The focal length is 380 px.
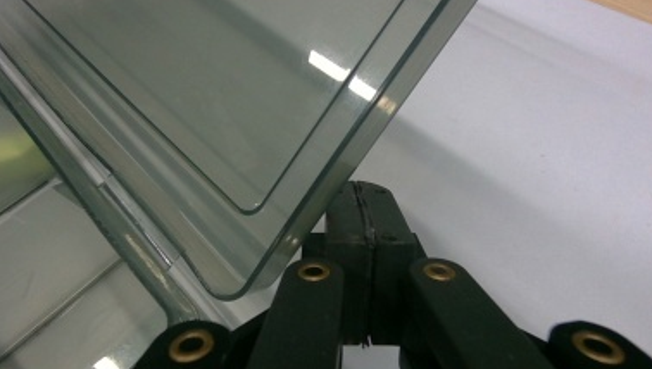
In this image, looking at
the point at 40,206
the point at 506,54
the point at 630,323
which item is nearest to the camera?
the point at 630,323

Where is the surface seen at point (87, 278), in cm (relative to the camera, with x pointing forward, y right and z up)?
(11.8, -7.7, -3.0)

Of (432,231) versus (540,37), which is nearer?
(432,231)

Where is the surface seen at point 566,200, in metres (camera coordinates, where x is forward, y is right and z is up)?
(0.123, 0.079, -0.005)

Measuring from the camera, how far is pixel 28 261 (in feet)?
0.401

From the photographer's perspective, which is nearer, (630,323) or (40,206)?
(630,323)

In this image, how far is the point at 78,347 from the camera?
108 millimetres

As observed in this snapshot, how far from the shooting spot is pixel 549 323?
4.14 inches

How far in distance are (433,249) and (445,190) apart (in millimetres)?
22

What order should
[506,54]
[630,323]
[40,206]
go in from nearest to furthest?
[630,323] → [40,206] → [506,54]

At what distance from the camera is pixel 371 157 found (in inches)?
5.37

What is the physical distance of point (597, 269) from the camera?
0.112 m

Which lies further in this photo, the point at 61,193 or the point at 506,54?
the point at 506,54

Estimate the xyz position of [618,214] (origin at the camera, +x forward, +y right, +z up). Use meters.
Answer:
(0.120, 0.094, -0.010)

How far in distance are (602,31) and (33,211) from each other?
9.30 inches

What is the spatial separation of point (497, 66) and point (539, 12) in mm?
41

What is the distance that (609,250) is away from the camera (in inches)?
4.50

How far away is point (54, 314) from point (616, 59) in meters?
0.224

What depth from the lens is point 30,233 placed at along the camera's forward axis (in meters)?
0.127

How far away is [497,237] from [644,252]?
0.141ft

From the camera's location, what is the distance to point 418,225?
4.81 inches

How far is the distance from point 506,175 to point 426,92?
1.77 inches

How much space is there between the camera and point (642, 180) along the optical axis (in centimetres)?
12.5
